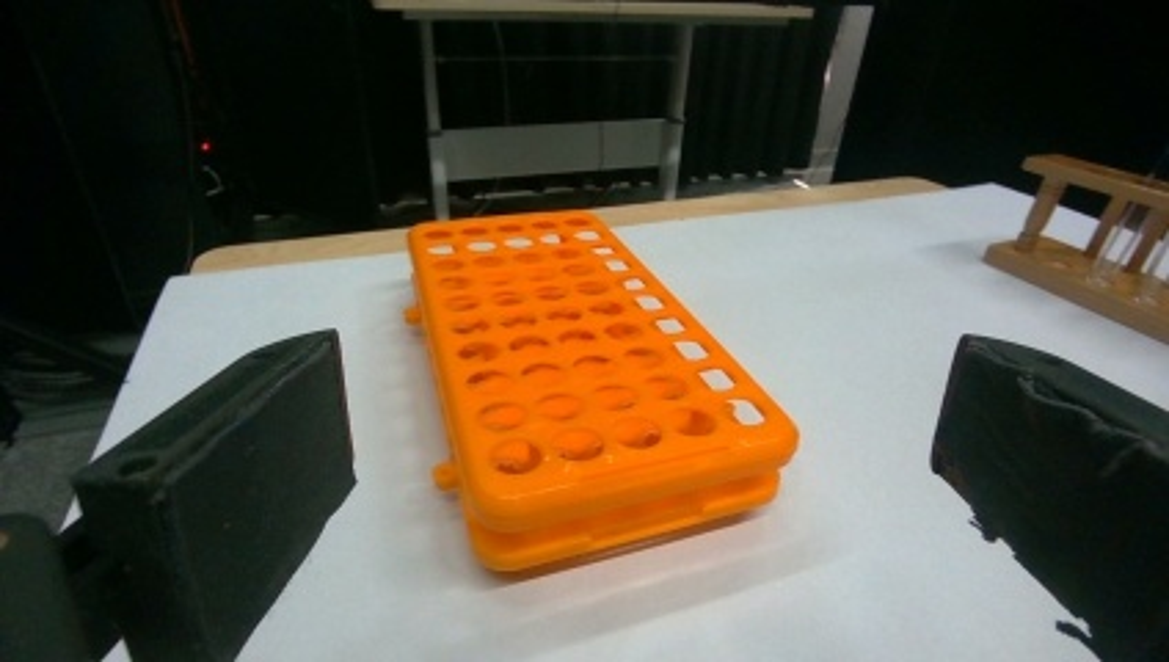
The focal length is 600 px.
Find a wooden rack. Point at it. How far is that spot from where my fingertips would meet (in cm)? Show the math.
Where the fingertips would meet: pixel (635, 371), depth ≈ 11.4 cm
Wooden rack: pixel (1090, 260), depth ≈ 45.8 cm
Forward = object depth - fingertip depth = 45.8 - 11.4 = 34.4 cm
Right of the fingertips ≈ 38.1 cm
Down from the fingertips ≈ -6.3 cm
Distance = √(forward² + right² + down²) = √(34.4² + 38.1² + (-6.3)²) = 51.7 cm
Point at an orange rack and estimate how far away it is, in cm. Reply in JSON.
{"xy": [594, 384], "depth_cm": 24.6}
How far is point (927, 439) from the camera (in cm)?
29.6
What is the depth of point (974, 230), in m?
0.55
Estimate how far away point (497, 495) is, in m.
0.19
